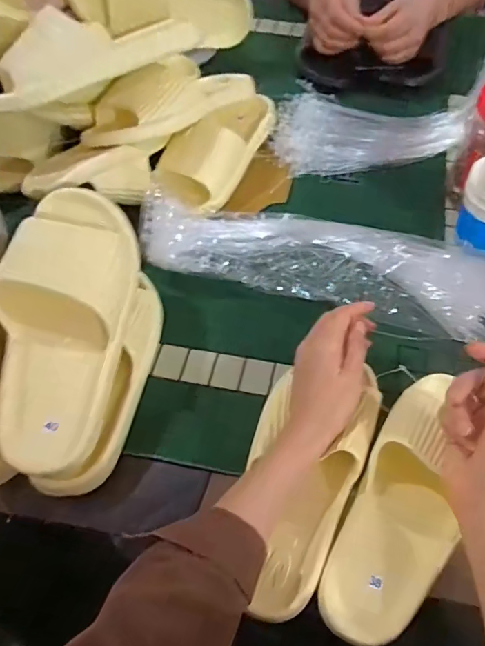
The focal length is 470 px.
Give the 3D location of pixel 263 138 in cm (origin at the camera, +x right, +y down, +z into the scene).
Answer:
(3.3, -25.5, 69.4)

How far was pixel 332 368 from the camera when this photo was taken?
40.0 centimetres

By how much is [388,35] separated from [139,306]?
0.541 metres

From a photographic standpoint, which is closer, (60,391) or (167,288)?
(60,391)

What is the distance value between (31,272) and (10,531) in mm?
232

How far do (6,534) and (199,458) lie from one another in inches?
7.18

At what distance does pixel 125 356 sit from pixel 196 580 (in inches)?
9.30

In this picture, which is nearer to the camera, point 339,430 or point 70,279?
point 339,430

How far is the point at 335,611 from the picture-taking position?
0.346 metres

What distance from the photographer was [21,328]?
0.428 metres

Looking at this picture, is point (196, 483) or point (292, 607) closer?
point (292, 607)

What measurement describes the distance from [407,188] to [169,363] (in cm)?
39.5

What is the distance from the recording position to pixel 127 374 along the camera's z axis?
474 millimetres

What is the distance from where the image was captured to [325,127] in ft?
2.219

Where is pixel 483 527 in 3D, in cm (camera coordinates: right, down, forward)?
(17.1, 14.4, 30.6)

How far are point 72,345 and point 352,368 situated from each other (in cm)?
24.8

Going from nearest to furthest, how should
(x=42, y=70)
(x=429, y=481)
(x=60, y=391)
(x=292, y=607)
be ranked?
(x=292, y=607)
(x=429, y=481)
(x=60, y=391)
(x=42, y=70)

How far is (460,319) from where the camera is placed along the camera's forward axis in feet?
1.565

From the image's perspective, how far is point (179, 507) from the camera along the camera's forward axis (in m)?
0.418

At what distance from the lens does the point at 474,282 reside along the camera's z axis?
48.1 centimetres

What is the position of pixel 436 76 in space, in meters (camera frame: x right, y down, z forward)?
(0.312, -0.390, 0.773)

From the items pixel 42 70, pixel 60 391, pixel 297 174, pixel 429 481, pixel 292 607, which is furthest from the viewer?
pixel 297 174

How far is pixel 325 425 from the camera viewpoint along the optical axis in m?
0.385
